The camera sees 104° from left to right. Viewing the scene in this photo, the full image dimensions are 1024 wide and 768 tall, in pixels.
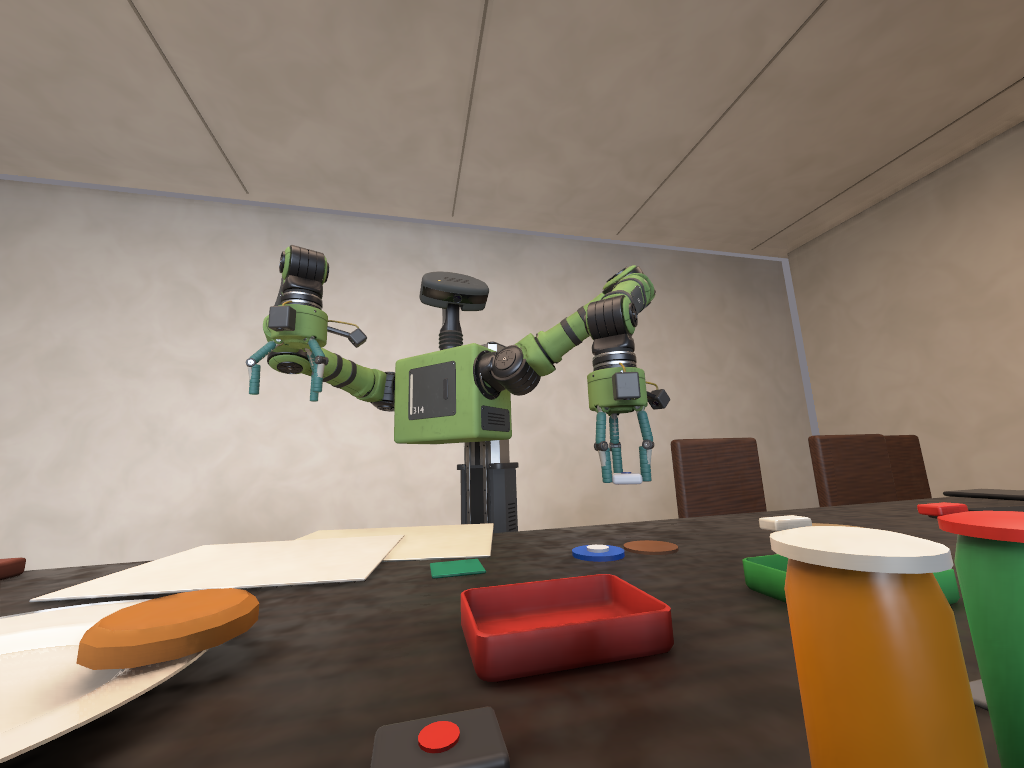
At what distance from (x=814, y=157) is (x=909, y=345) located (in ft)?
6.11

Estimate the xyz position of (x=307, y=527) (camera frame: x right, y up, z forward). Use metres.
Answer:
(-1.635, -1.147, 3.175)

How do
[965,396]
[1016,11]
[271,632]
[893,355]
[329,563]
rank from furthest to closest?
1. [893,355]
2. [965,396]
3. [1016,11]
4. [329,563]
5. [271,632]

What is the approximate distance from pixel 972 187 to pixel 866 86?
1.50 m

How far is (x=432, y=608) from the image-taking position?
1.130ft

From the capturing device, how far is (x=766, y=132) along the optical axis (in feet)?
9.44

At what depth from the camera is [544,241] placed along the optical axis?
4.20 m

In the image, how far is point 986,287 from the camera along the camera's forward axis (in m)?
3.03

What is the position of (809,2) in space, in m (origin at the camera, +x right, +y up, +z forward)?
(1.536, 1.970, 2.051)

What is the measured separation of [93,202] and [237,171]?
1330mm

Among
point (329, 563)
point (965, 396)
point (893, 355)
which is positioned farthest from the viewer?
point (893, 355)

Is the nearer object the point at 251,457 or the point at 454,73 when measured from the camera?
the point at 454,73

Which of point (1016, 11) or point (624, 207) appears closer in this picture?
point (1016, 11)

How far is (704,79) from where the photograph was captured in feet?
8.05

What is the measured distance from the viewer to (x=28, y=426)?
9.445 feet

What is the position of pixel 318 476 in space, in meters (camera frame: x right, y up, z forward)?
(-1.590, -0.760, 3.264)

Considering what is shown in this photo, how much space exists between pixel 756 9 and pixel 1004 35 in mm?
1526

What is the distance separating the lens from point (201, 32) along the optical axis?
209.1 centimetres

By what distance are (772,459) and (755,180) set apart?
9.349 ft

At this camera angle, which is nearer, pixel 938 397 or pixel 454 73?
pixel 454 73

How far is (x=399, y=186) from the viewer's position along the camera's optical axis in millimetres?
3303

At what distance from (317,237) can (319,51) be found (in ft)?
5.50

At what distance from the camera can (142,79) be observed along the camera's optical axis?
2329 mm
